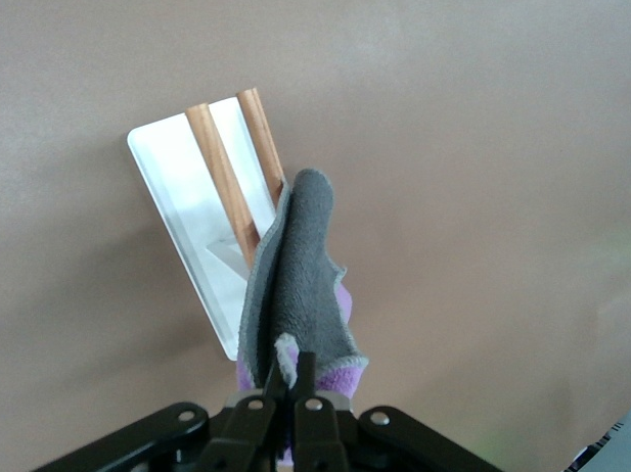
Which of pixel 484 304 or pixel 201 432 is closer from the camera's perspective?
pixel 201 432

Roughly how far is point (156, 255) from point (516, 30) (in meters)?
0.513

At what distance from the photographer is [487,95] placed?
50.3 centimetres

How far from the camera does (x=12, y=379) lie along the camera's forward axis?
1.046 ft

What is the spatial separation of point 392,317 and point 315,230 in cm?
30.7

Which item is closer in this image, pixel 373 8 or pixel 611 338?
pixel 373 8

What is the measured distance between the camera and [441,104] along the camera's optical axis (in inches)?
18.55

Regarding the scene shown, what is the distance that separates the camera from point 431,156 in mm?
479

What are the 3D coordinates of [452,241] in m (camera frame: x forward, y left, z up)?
(0.522, -0.181, -0.007)

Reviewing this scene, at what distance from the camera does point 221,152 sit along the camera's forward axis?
23.7 centimetres

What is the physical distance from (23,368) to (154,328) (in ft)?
0.336

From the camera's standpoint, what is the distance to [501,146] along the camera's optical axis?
53.2 cm

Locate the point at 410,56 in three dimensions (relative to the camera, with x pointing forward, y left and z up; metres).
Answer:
(0.438, -0.106, 0.199)

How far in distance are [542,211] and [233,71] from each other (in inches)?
19.69

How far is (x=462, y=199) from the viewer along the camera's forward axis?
0.516 metres

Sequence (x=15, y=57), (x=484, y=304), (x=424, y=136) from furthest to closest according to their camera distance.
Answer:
(x=484, y=304)
(x=424, y=136)
(x=15, y=57)

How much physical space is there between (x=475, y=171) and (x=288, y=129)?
0.269 metres

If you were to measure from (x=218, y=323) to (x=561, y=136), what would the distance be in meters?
0.558

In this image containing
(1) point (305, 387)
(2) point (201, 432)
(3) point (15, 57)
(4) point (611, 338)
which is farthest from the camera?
(4) point (611, 338)

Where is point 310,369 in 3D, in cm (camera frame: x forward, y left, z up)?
(14.4, 0.2, -4.9)

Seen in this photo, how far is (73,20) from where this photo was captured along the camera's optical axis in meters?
0.295

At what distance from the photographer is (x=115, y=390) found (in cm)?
35.7

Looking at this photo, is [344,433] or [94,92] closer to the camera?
[344,433]
